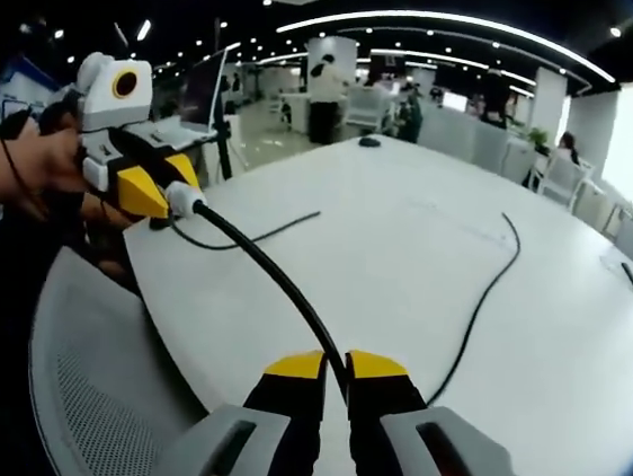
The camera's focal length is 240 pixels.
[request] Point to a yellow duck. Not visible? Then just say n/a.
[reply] n/a
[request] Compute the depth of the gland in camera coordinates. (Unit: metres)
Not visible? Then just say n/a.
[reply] 0.13 metres
